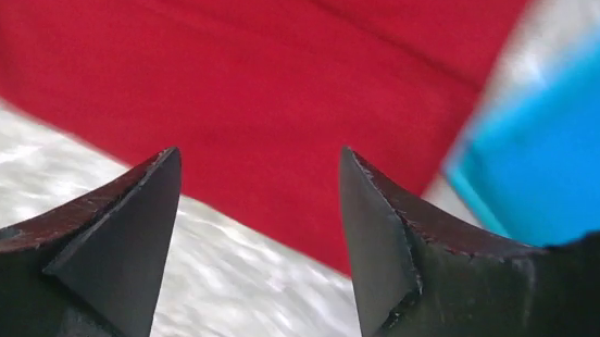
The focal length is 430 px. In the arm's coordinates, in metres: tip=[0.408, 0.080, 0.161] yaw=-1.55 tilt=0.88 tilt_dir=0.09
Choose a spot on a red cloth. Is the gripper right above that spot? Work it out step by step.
Red cloth: pixel (258, 9)
Where the gripper would land: (286, 131)
Offset right in the picture: about -0.019 m
Offset up in the picture: about 0.085 m
Picture right, in the arm's axes = (cos(yaw), sin(yaw)) = (cos(-1.55), sin(-1.55)) = (0.021, -1.000)
Picture up, in the arm's axes = (-sin(yaw), cos(yaw)) = (1.000, 0.021)
Move = offset right * picture right + offset up * picture up = -0.019 * (0.021, -1.000) + 0.085 * (1.000, 0.021) = (0.085, 0.021) m
New position = tip + move = (0.408, 0.080) + (0.085, 0.021) = (0.493, 0.101) m
Distance to move = sqrt(0.085^2 + 0.021^2) = 0.088 m
Lined up (within 0.02 m)? 0.088 >= 0.02, so no
